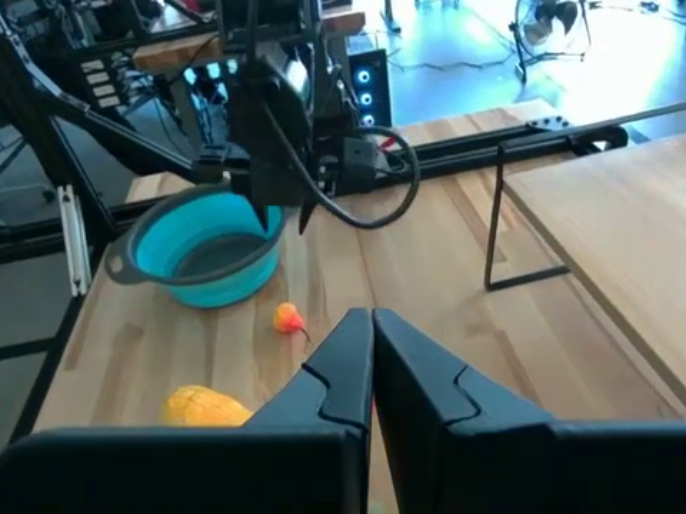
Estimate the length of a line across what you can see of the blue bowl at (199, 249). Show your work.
Physical span ~ 18.5 cm
Edge pixels: (138, 222), (275, 267)
Apparent span = sqrt((275 - 138)**2 + (267 - 222)**2) = 144 px
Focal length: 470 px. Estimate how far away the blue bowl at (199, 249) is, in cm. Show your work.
Distance from the camera = focal length * physical span / apparent span = 470 * 18.5 / 144 = 60.4 cm
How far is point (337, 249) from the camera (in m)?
0.617
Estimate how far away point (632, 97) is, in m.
2.489
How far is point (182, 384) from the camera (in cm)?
48.7
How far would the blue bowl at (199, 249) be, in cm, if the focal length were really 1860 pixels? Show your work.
Distance from the camera = focal length * physical span / apparent span = 1860 * 18.5 / 144 = 239.0 cm
